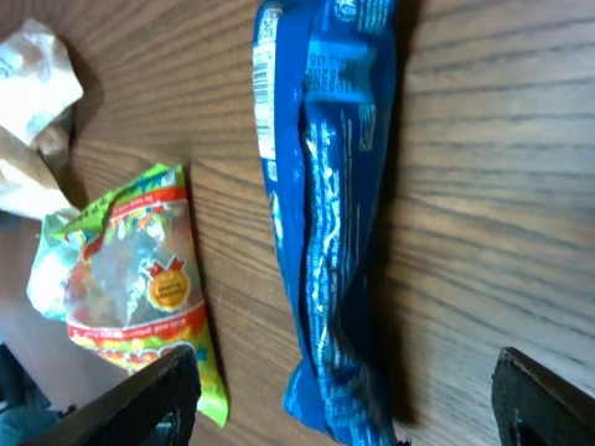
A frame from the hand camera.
The gripper's vertical error to the blue packet @ <324, 39>, expressed in its own frame, is 7.1 cm up.
The lateral shift required before the jaws line up with the blue packet @ <324, 39> is 0.6 cm left.
Looking through the camera, the blue packet @ <324, 39> is about 11.7 cm away.
